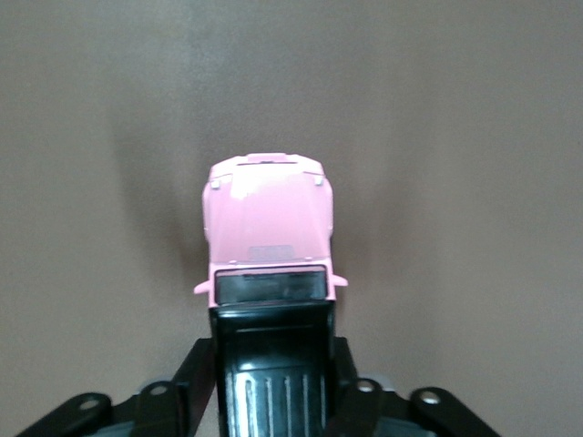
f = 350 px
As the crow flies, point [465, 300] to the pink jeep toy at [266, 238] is 112 mm.
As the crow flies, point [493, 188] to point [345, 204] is 72 mm.
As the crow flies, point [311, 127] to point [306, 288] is 71 mm.
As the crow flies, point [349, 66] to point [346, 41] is 10 mm.
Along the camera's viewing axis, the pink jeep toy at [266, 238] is 129 mm out.
